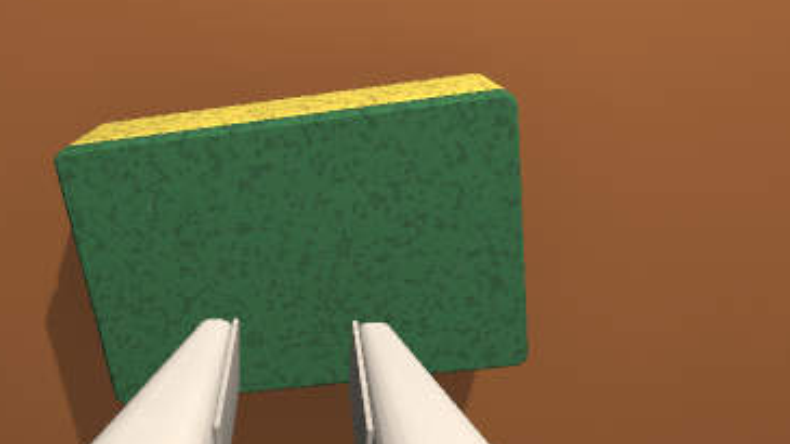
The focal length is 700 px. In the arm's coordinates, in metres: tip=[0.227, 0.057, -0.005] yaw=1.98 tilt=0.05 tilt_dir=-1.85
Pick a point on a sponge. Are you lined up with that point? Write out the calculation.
Sponge: pixel (306, 230)
Spot straight below the gripper: (303, 257)
Gap right in the image ≈ 0.001 m
Gap up in the image ≈ 0.006 m
Image right, in the arm's axes = (cos(yaw), sin(yaw)) = (cos(1.98), sin(1.98)) = (-0.398, 0.917)
Image up, in the arm's axes = (-sin(yaw), cos(yaw)) = (-0.917, -0.398)
Move = gap right × image right + gap up × image up = 0.001 × (-0.398, 0.917) + 0.006 × (-0.917, -0.398) = (-0.006, -0.001) m
Target = tip + move = (0.227, 0.057) + (-0.006, -0.001) = (0.221, 0.056) m
Length of the move = √((-0.006)² + (-0.001)²) = 0.006 m
Lined up (within 0.02 m)? 0.006 < 0.02, so yes
